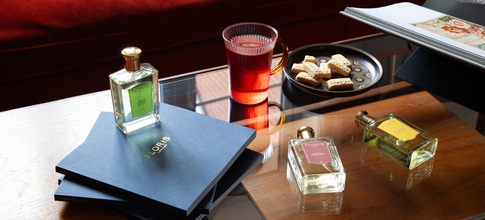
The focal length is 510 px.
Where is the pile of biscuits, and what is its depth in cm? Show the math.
Position in the image: (324, 71)
Edge pixels: (291, 69), (350, 73)
Apparent span = √((350 - 291)² + (73 - 69)²) = 59 px
Real span ≈ 10.4 cm
Distance from the camera = focal length × real span / apparent span = 510 × 10.4 / 59 = 89.9 cm
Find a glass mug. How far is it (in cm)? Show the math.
Position in the image: (251, 60)
Edge pixels: (249, 103), (253, 23)
Apparent span = √((253 - 249)² + (103 - 23)²) = 80 px
Real span ≈ 13.3 cm
Distance from the camera = focal length × real span / apparent span = 510 × 13.3 / 80 = 84.8 cm
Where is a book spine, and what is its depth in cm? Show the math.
Position in the image: (116, 190)
Edge pixels: (56, 171), (186, 212)
Apparent span = √((186 - 56)² + (212 - 171)²) = 136 px
Real span ≈ 17.3 cm
Distance from the camera = focal length × real span / apparent span = 510 × 17.3 / 136 = 64.9 cm
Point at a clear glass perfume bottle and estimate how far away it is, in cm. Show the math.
Position in the image: (134, 93)
Edge pixels: (134, 46), (135, 130)
Apparent span = √((135 - 134)² + (130 - 46)²) = 84 px
Real span ≈ 12.1 cm
Distance from the camera = focal length × real span / apparent span = 510 × 12.1 / 84 = 73.5 cm
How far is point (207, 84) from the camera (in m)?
0.938
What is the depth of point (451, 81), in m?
0.909
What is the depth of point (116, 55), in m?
1.286
